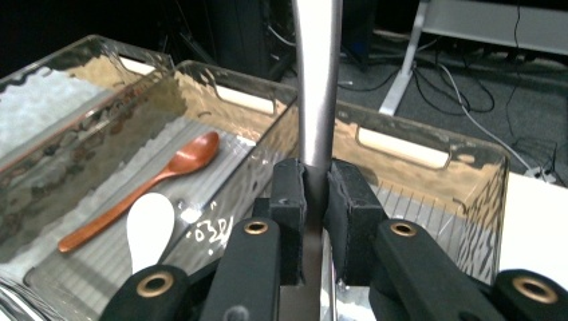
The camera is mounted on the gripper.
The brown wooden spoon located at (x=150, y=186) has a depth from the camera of 301 mm.
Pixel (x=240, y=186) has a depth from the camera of 236 mm.
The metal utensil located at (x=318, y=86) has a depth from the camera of 87 mm.
